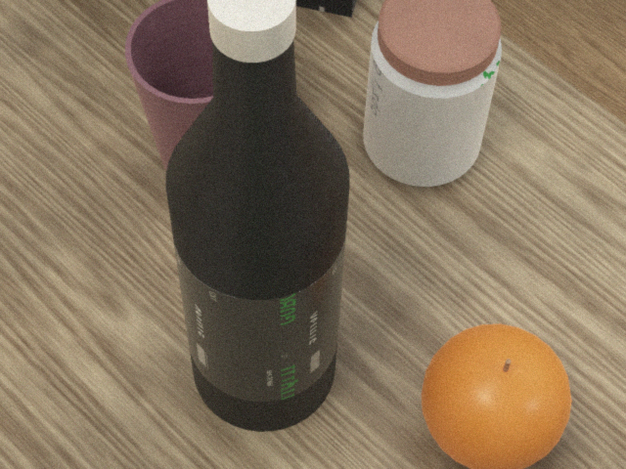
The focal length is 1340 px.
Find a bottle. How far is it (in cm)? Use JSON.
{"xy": [259, 227], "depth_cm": 52.3}
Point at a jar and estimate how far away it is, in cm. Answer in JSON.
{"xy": [430, 87], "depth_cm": 68.8}
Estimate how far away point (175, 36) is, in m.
0.729
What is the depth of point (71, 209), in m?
0.759
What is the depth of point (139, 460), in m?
0.685
